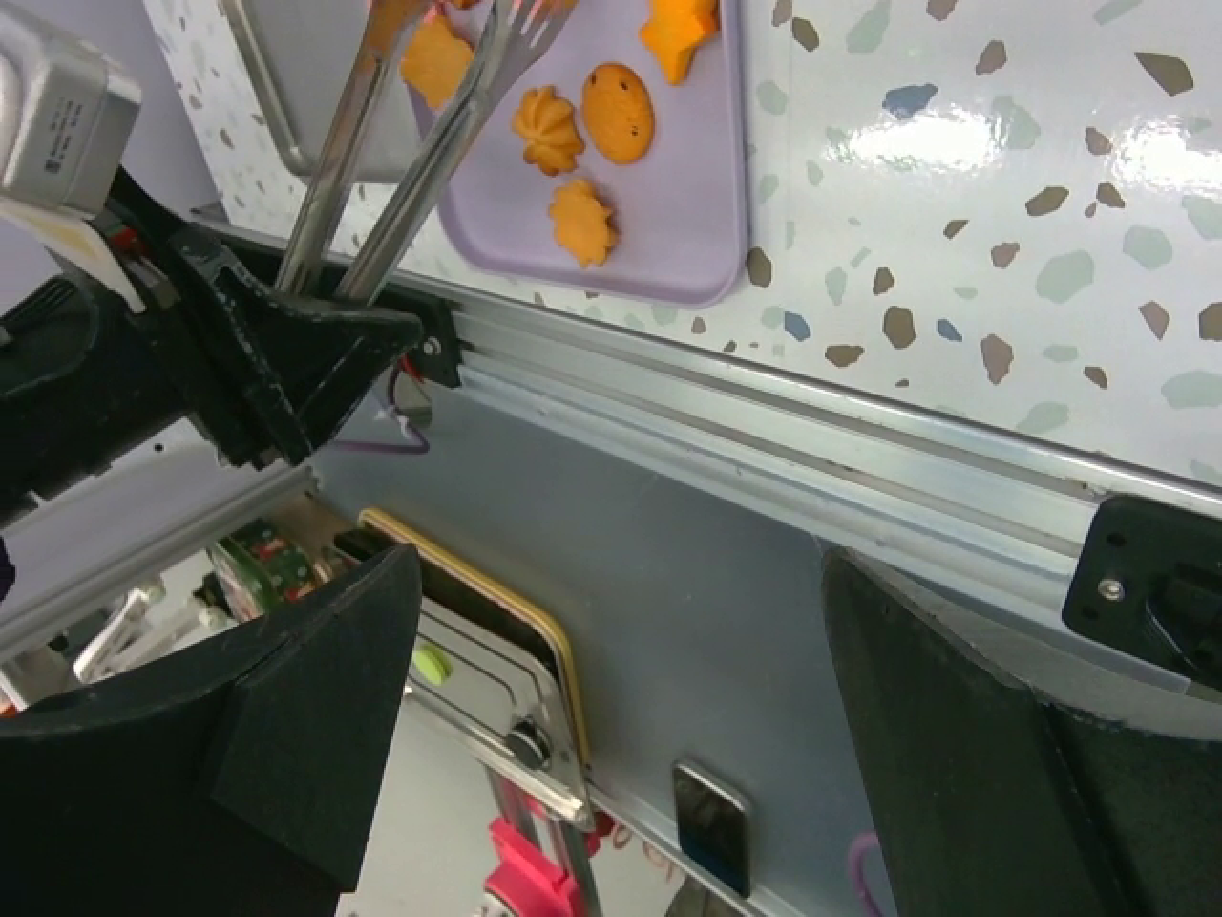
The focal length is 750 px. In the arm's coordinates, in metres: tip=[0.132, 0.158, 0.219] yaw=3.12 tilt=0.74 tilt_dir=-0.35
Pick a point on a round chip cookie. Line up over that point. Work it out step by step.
Round chip cookie: at (617, 109)
Spot straight below the gripper: (997, 251)
Gap right in the image ≈ -0.175 m
Gap up in the image ≈ 0.027 m
Image right, in the arm's axes = (cos(yaw), sin(yaw)) = (cos(3.12), sin(3.12)) = (-1.000, 0.022)
Image up, in the arm's axes = (-sin(yaw), cos(yaw)) = (-0.022, -1.000)
Move = gap right × image right + gap up × image up = -0.175 × (-1.000, 0.022) + 0.027 × (-0.022, -1.000) = (0.174, -0.031) m
Target = tip + move = (0.132, 0.158) + (0.174, -0.031) = (0.306, 0.127) m
Length of the move = √(0.174² + (-0.031)²) = 0.177 m
Lined up to begin with (within 0.02 m)? 0.177 ≥ 0.02, so no
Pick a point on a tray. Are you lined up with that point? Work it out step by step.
Tray: at (680, 199)
Spot straight below the gripper: (997, 251)
Gap right in the image ≈ -0.144 m
Gap up in the image ≈ -0.010 m, after correcting for the viewing angle (in raw pixels, the point is above the landing spot)
Image right, in the arm's axes = (cos(yaw), sin(yaw)) = (cos(3.12), sin(3.12)) = (-1.000, 0.022)
Image up, in the arm's axes = (-sin(yaw), cos(yaw)) = (-0.022, -1.000)
Move = gap right × image right + gap up × image up = -0.144 × (-1.000, 0.022) + (-0.010) × (-0.022, -1.000) = (0.144, 0.007) m
Target = tip + move = (0.132, 0.158) + (0.144, 0.007) = (0.276, 0.165) m
Length of the move = √(0.144² + 0.007²) = 0.144 m
Lined up (within 0.02 m)? 0.144 ≥ 0.02, so no
